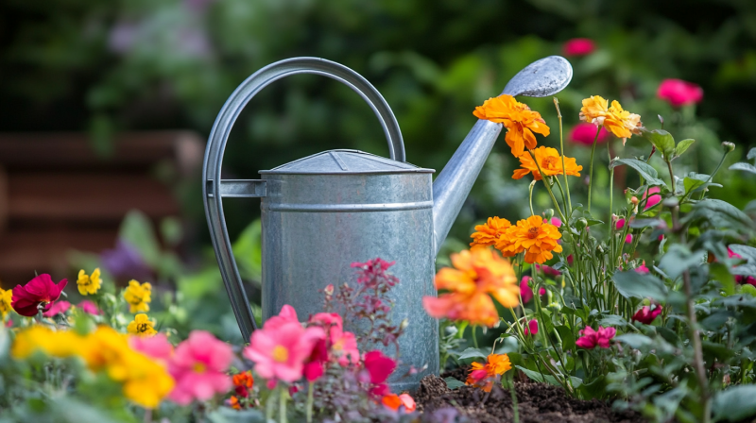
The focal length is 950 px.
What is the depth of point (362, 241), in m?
0.972
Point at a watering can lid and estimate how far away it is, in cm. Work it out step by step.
Pixel: (345, 164)
Endpoints: (260, 172), (434, 170)
Size in pixels = √((434 − 260)² + (172 − 170)²) = 174 px
Physical size ≈ 18.2 cm
Depth = focal length × physical size ÷ size in pixels = 950 × 18.2 ÷ 174 = 99.4 cm
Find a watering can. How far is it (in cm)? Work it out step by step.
Pixel: (352, 211)
Endpoints: (219, 265), (571, 76)
Size in pixels = √((571 − 219)² + (265 − 76)²) = 400 px
Physical size ≈ 41.4 cm
Depth = focal length × physical size ÷ size in pixels = 950 × 41.4 ÷ 400 = 98.3 cm
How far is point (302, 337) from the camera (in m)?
0.782
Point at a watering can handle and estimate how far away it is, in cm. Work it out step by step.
Pixel: (259, 186)
Endpoints: (215, 258), (331, 61)
Size in pixels = √((331 − 215)² + (258 − 61)²) = 229 px
Physical size ≈ 23.9 cm
Depth = focal length × physical size ÷ size in pixels = 950 × 23.9 ÷ 229 = 99.1 cm
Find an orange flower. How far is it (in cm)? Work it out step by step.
Pixel: (473, 287)
Endpoints: (425, 310), (512, 269)
Size in pixels = √((512 − 425)² + (310 − 269)²) = 96 px
Physical size ≈ 7.8 cm
Depth = focal length × physical size ÷ size in pixels = 950 × 7.8 ÷ 96 = 77.2 cm
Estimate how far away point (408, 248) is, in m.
0.990
